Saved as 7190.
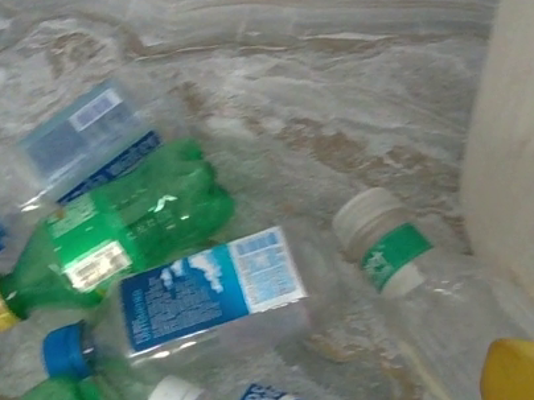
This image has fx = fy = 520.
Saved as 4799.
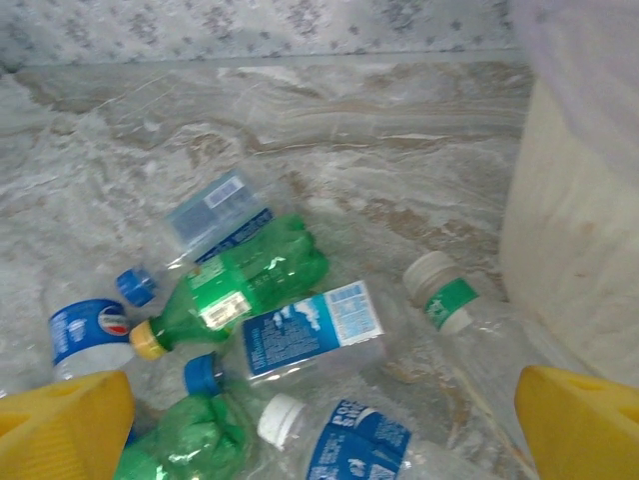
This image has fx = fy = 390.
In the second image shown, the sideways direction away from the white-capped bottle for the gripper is left.
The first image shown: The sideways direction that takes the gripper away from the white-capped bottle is left.
